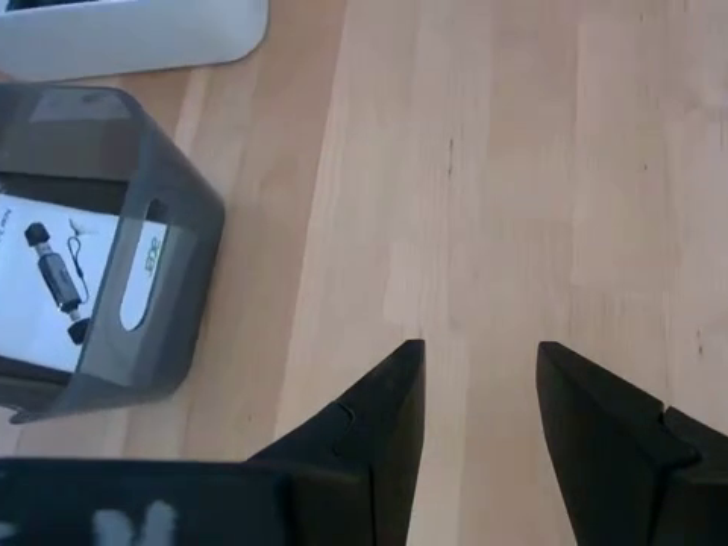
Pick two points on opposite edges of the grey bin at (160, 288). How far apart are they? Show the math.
True span ≈ 13.5 cm
Edges: (78, 87), (78, 411)
Span in pixels = 411 - 87 = 324 px
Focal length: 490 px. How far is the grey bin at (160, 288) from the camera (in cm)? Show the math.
Depth = focal length × true span / span in pixels = 490 × 13.5 / 324 = 20.4 cm
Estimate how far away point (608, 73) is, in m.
0.267
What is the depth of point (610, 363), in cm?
22.8
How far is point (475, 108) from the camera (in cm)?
27.0
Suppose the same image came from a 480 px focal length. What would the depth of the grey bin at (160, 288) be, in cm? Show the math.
Depth = focal length × true span / span in pixels = 480 × 13.5 / 324 = 20.0 cm
